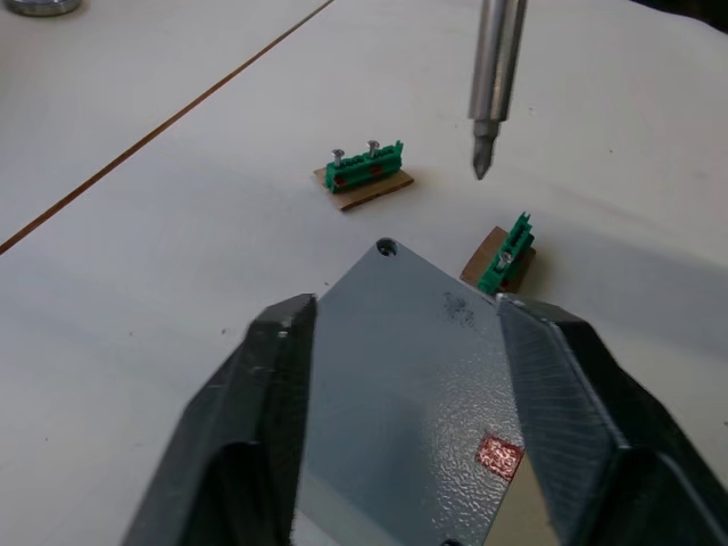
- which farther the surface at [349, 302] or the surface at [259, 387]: the surface at [349, 302]
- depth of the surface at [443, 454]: 11.4 cm
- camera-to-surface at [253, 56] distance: 30.7 cm
